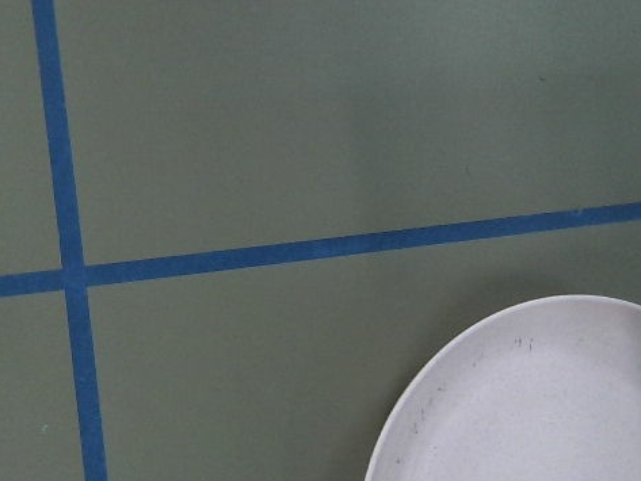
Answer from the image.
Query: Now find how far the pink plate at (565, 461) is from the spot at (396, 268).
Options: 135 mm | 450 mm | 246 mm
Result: 135 mm
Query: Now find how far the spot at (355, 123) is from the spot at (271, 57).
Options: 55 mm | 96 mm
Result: 55 mm
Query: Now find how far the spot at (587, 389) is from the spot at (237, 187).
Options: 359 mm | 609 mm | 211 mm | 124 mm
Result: 211 mm
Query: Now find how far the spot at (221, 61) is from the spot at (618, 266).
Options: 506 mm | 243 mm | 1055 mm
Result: 243 mm
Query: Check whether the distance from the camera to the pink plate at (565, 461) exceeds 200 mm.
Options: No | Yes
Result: Yes
